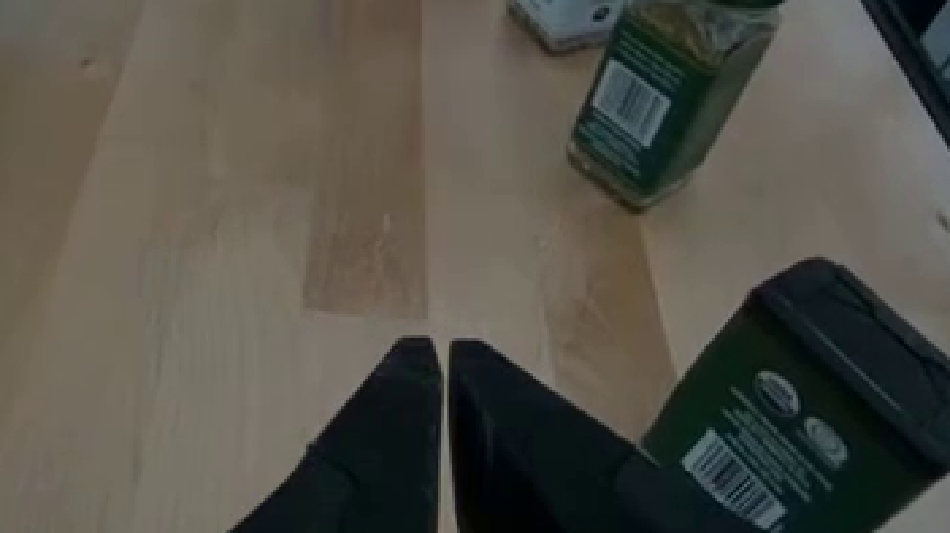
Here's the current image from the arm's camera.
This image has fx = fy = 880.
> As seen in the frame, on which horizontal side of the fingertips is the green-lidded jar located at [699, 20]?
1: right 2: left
1
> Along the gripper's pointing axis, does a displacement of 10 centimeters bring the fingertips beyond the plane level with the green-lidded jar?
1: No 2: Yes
1
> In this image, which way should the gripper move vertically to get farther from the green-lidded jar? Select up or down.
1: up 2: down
2
